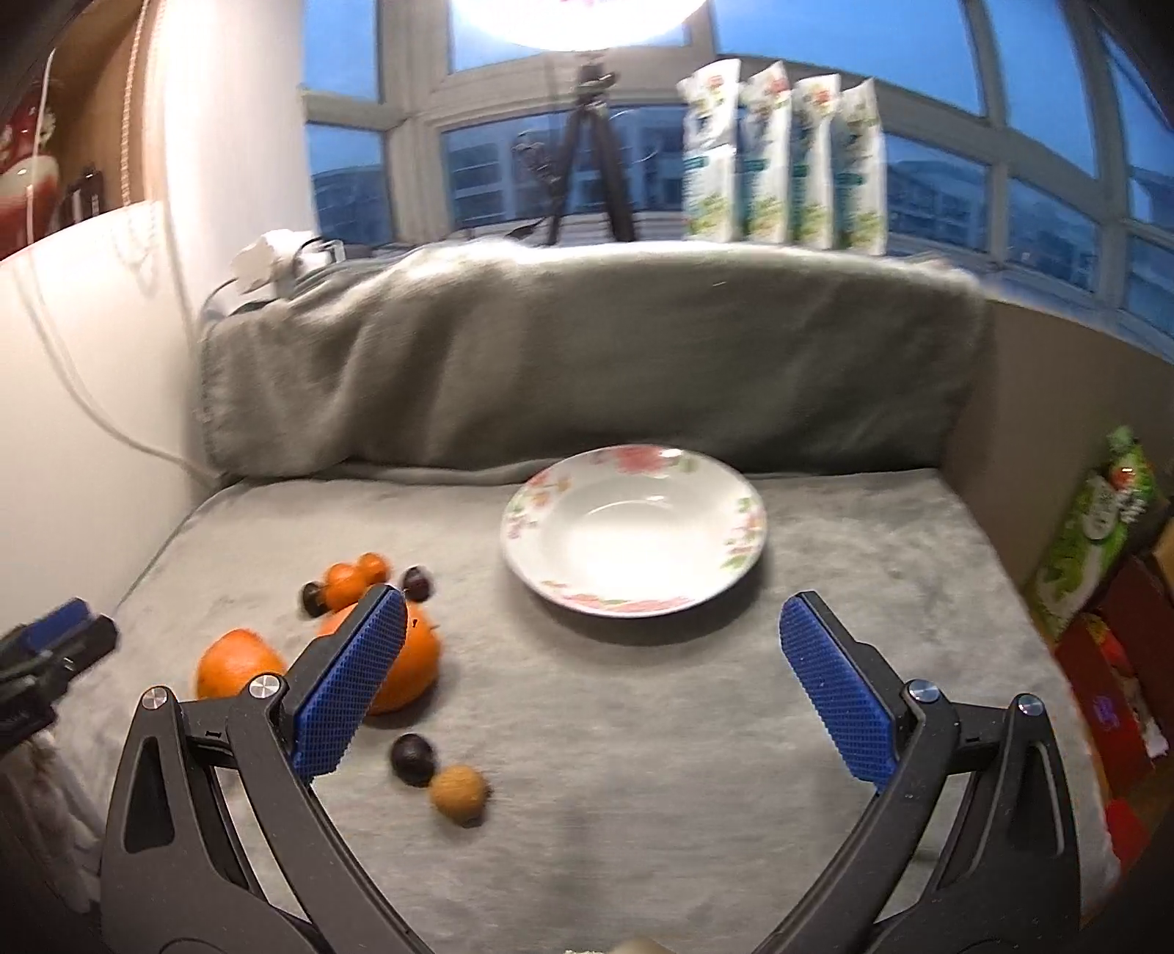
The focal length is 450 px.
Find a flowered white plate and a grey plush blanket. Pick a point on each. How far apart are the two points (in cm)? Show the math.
Flowered white plate: pixel (633, 528), depth: about 33.8 cm
Grey plush blanket: pixel (495, 356), depth: about 35.2 cm
Offset in the image plane: about 17.3 cm
Depth offset = 35.2 - 33.8 = 1.4 cm
Distance = sqrt(offset in the image plane^2 + depth offset^2) = sqrt(17.3^2 + 1.4^2) = 17.4 cm
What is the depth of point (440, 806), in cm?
15.5
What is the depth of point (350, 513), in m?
0.38
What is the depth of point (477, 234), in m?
1.00
